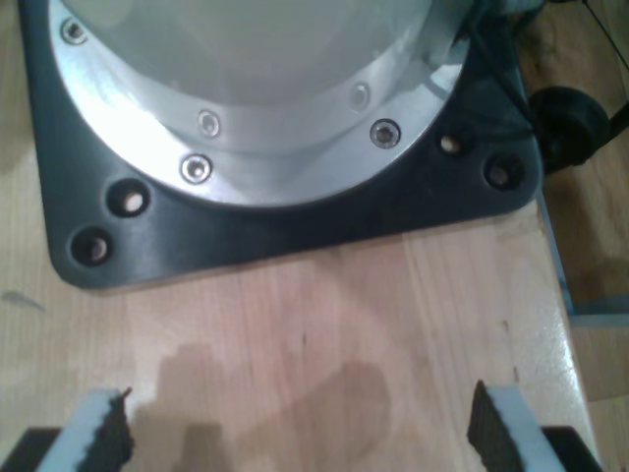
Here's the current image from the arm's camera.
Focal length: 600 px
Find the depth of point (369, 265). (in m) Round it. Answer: 0.18 m.
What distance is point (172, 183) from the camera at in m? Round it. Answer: 0.16 m.
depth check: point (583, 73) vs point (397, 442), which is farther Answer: Point (583, 73).
